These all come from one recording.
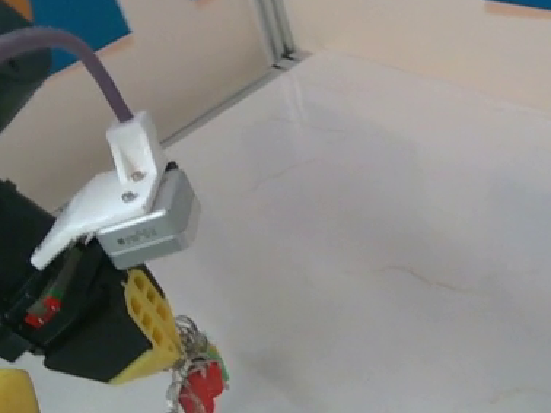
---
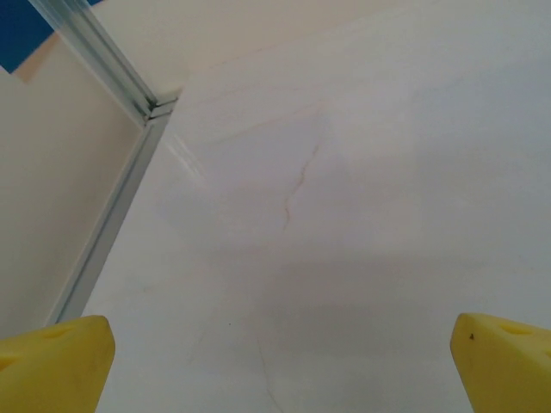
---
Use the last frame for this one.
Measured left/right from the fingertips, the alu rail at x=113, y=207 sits 20.1 cm left.
